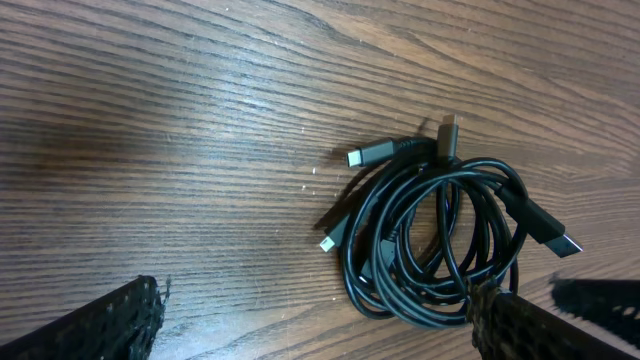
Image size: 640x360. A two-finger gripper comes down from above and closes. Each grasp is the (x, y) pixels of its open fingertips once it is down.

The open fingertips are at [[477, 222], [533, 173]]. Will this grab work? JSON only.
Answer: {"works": true}

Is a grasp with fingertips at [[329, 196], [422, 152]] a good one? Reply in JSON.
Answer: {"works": false, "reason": "finger_hits_object"}

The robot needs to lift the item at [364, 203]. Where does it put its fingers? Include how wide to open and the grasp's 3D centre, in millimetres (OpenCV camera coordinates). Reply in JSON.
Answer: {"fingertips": [[323, 274], [415, 228]], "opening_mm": 67, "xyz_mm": [30, 41, 194]}

